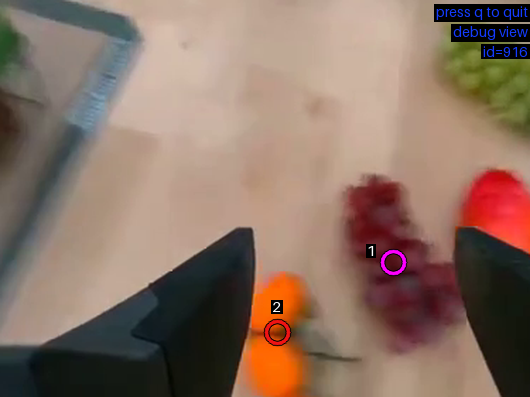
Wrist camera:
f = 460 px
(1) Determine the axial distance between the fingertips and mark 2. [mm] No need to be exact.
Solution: 136
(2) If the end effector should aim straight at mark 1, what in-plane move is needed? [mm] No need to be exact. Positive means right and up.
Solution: [44, -107]
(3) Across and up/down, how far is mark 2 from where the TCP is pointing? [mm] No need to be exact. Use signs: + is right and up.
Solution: [-32, -139]
